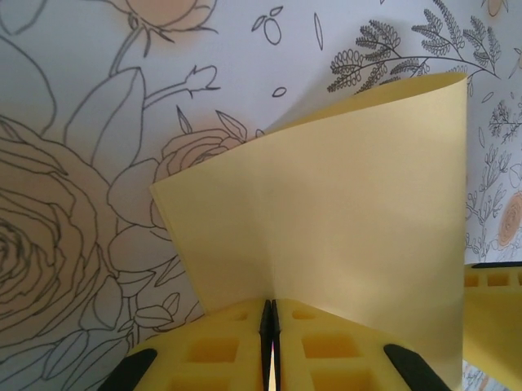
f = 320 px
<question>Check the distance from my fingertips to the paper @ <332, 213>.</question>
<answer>about 3.4 cm</answer>
